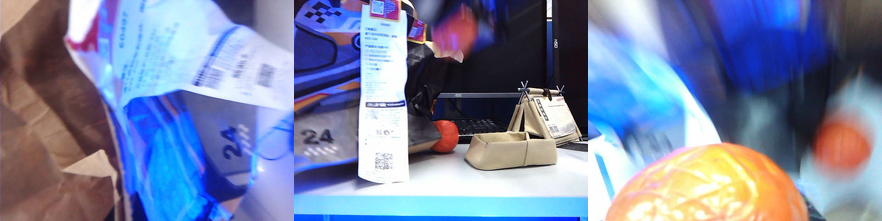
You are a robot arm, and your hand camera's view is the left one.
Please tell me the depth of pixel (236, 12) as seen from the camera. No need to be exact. 29 centimeters
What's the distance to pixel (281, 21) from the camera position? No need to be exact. 27 centimeters
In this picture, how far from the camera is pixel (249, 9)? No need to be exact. 28 centimeters
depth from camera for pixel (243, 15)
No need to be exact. 28 centimeters
